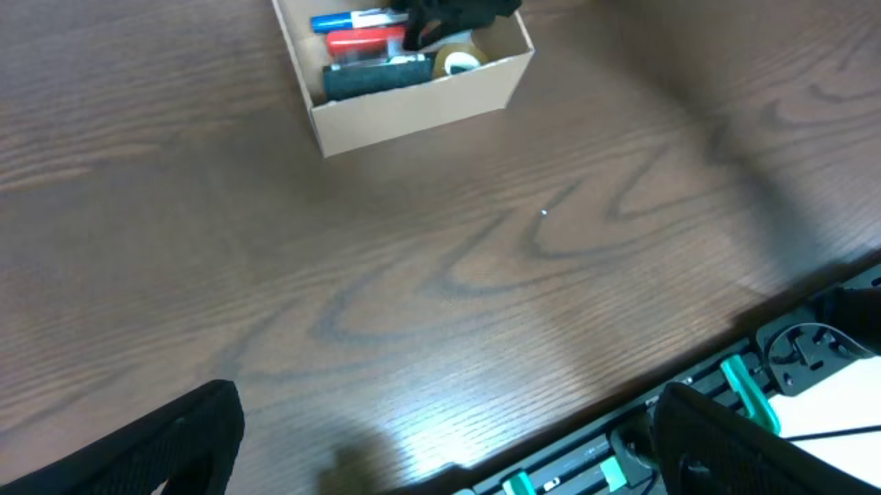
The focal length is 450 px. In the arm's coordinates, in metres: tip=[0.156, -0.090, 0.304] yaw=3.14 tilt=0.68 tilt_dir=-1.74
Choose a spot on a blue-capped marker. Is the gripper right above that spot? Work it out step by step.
Blue-capped marker: pixel (359, 22)
Spot straight below the gripper: (393, 360)
Offset right in the image ≈ -0.045 m
Offset up in the image ≈ 0.317 m
Image right, in the arm's axes = (cos(yaw), sin(yaw)) = (cos(3.14), sin(3.14)) = (-1.000, 0.002)
Image up, in the arm's axes = (-sin(yaw), cos(yaw)) = (-0.002, -1.000)
Move = offset right * image right + offset up * image up = -0.045 * (-1.000, 0.002) + 0.317 * (-0.002, -1.000) = (0.044, -0.317) m
Target = tip + move = (0.156, -0.090) + (0.044, -0.317) = (0.200, -0.407) m
Distance to move = sqrt(0.044^2 + (-0.317)^2) = 0.320 m
Lined up (within 0.02 m)? 0.320 >= 0.02, so no
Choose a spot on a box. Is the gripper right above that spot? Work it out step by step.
Box: pixel (368, 118)
Spot straight below the gripper: (393, 360)
Offset right in the image ≈ -0.029 m
Offset up in the image ≈ 0.200 m
Image right, in the arm's axes = (cos(yaw), sin(yaw)) = (cos(3.14), sin(3.14)) = (-1.000, 0.002)
Image up, in the arm's axes = (-sin(yaw), cos(yaw)) = (-0.002, -1.000)
Move = offset right * image right + offset up * image up = -0.029 * (-1.000, 0.002) + 0.200 * (-0.002, -1.000) = (0.029, -0.200) m
Target = tip + move = (0.156, -0.090) + (0.029, -0.200) = (0.185, -0.290) m
Distance to move = sqrt(0.029^2 + (-0.200)^2) = 0.202 m
Lined up (within 0.02 m)? 0.202 >= 0.02, so no
